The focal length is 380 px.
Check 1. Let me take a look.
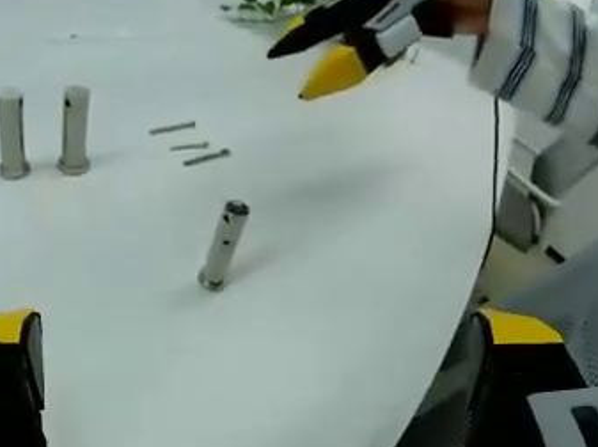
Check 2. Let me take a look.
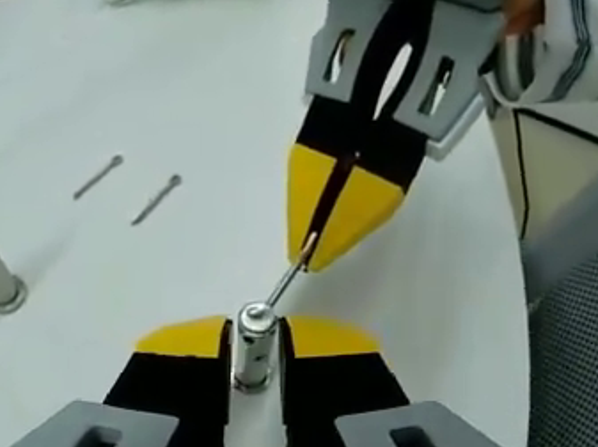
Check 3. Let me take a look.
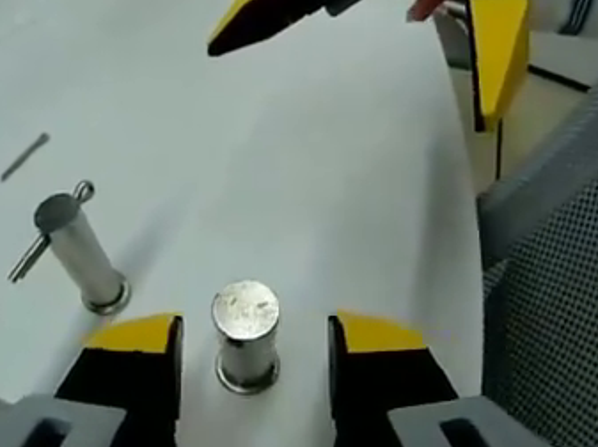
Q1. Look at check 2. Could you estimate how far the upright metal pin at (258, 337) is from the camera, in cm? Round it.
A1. 13

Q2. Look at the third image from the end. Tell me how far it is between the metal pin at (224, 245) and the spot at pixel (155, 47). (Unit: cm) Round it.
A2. 43

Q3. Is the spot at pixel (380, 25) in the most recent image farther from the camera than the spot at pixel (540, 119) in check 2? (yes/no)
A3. no

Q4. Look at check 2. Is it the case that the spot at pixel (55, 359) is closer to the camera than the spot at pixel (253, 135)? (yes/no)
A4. yes

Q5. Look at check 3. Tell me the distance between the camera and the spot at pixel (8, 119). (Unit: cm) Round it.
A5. 24

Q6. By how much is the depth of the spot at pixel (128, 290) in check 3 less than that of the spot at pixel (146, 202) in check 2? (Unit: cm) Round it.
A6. 7

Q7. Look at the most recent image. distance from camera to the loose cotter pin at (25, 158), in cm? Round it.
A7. 22

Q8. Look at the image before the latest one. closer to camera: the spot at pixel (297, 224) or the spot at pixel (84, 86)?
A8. spot at pixel (297, 224)

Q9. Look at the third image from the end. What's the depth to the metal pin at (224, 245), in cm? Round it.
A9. 20

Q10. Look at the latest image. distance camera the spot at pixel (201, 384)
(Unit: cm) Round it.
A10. 15

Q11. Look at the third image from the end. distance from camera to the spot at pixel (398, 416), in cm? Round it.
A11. 20

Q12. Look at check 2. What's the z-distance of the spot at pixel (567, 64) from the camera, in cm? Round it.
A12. 16

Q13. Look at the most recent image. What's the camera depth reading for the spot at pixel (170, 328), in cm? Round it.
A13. 10

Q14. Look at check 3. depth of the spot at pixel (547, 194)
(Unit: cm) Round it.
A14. 19

